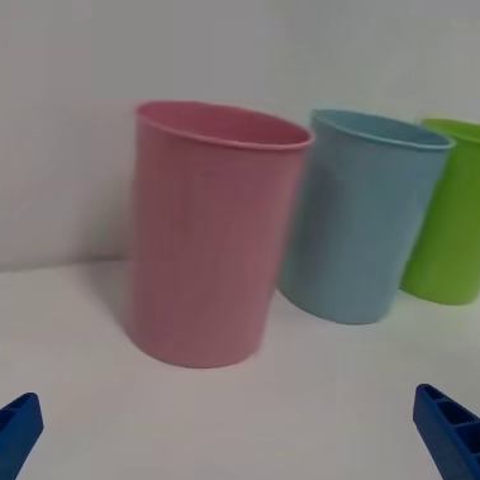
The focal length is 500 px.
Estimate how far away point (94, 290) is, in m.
0.578
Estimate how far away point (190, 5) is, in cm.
54.0
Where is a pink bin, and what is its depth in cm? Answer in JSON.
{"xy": [212, 212], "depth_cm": 39.8}
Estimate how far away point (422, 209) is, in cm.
54.5
